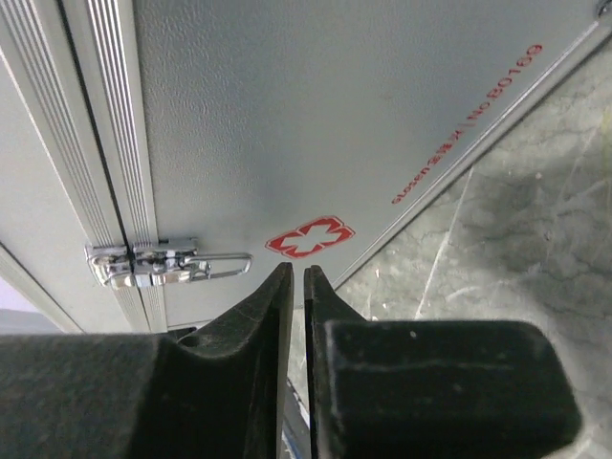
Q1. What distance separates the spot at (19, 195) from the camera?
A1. The depth is 10 centimetres.

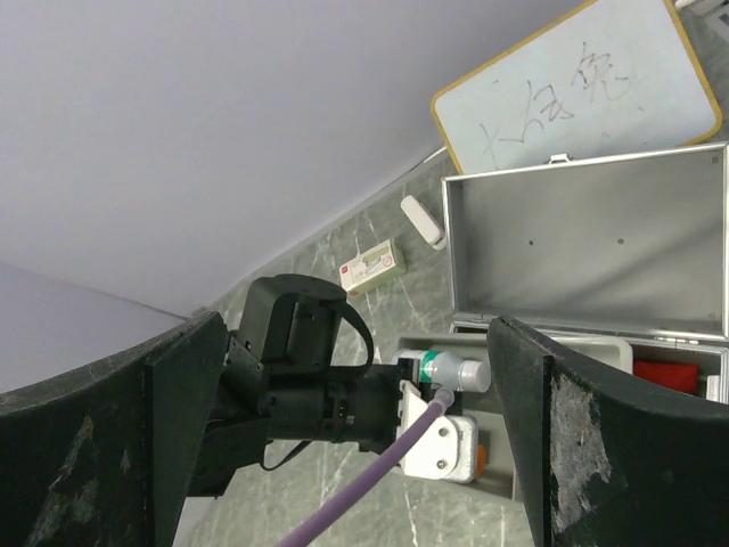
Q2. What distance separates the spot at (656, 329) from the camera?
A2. The depth is 40 centimetres.

